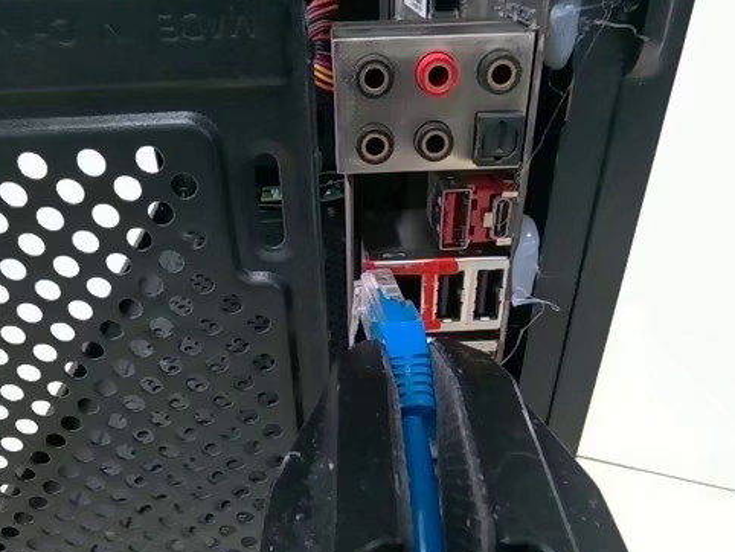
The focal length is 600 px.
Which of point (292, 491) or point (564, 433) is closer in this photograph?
point (292, 491)

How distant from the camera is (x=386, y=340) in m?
0.098

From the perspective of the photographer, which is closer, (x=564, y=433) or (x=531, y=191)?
(x=531, y=191)

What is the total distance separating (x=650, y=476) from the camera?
29.3cm

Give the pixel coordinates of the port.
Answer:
[409, 292]

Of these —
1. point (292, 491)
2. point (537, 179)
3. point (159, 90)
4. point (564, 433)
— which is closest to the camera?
point (292, 491)

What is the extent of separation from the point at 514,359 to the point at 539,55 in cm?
7.2

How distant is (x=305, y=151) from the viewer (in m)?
0.115

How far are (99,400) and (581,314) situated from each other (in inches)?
4.49

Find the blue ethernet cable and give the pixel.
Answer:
[401,340]

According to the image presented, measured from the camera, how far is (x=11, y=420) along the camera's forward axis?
0.448ft

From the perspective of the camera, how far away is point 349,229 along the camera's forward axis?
129mm

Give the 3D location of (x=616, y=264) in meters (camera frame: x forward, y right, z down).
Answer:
(0.137, 0.056, -0.002)

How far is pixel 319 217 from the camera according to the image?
0.406 ft

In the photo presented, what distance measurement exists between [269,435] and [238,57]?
8.9cm

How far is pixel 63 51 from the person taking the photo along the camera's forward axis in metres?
0.100

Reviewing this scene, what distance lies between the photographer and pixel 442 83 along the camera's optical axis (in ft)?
0.376

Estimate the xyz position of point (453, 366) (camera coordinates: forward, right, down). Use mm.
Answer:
(81, 12, 12)

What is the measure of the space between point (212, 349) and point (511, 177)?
75mm
